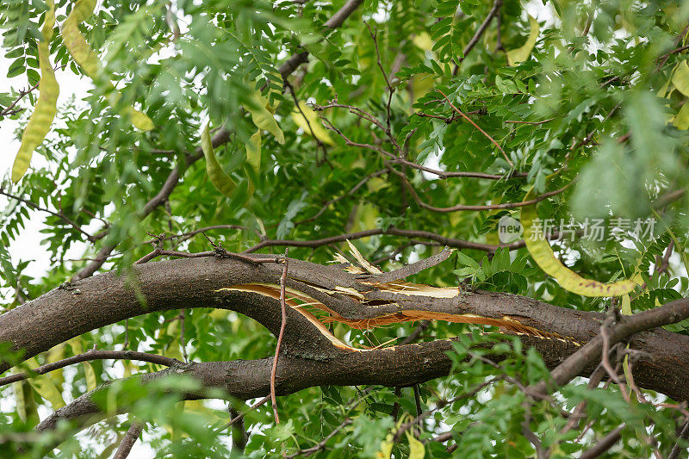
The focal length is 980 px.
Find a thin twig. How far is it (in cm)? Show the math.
Pixel: (279, 335)
Edges: (276, 423), (288, 249)
Apparent size = sqrt((288 - 276)^2 + (423 - 249)^2) = 174 px
True size: about 22.0 cm
Depth = focal length * true size / apparent size = 980 * 22.0 / 174 = 123.9 cm
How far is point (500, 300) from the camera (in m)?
1.262
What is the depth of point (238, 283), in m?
1.262
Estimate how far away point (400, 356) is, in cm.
125.7
